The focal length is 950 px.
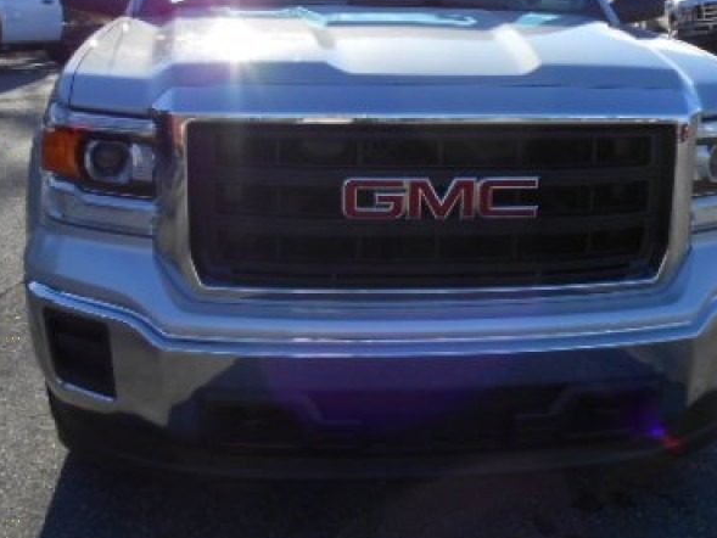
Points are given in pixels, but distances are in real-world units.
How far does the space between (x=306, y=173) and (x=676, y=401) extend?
1.07 meters

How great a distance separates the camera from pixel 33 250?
2.41 m

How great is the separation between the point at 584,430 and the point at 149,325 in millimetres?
1070

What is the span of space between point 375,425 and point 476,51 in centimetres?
102

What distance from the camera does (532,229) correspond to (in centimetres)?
233

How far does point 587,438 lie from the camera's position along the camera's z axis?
2.33m

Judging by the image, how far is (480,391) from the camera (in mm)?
2205

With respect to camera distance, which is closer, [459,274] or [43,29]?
[459,274]

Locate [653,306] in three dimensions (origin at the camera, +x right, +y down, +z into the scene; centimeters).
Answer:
(73, 9, 233)

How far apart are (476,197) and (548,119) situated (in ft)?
0.83

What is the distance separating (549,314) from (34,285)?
1270mm

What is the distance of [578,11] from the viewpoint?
11.5ft

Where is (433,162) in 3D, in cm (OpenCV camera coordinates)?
(18, -26, 225)

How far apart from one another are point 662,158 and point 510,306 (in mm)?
545

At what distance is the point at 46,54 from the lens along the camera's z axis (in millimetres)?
19551

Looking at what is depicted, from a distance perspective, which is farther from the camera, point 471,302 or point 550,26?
point 550,26

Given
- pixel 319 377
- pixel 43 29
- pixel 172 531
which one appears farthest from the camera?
pixel 43 29

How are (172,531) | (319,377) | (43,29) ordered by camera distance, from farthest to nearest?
(43,29)
(172,531)
(319,377)

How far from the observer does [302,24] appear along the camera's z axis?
9.23 feet

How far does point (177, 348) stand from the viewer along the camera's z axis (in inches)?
86.4

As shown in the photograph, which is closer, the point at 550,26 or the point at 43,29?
the point at 550,26

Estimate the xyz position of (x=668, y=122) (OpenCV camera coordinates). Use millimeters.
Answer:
(775, -365, 2322)

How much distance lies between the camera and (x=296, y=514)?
2.74 metres
